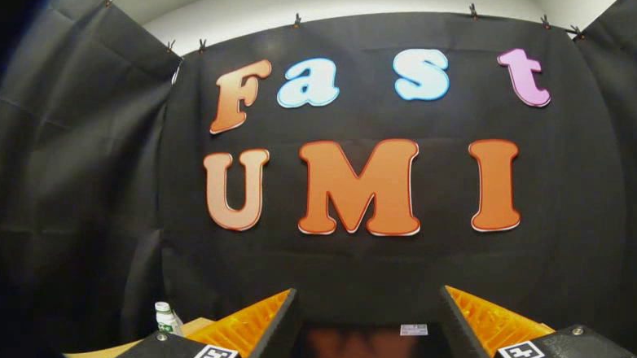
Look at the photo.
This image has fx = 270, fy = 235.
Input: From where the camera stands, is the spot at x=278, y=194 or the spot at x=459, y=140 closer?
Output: Pretty sure it's the spot at x=459, y=140.
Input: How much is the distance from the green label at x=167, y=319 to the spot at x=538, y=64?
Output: Somewhere around 1.447 m.
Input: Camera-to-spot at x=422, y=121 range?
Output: It's about 0.728 m away.
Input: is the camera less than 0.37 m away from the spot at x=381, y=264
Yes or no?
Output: no
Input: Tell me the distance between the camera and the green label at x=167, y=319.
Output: Its depth is about 0.420 m.
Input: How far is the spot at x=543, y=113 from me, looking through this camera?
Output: Roughly 0.622 m.
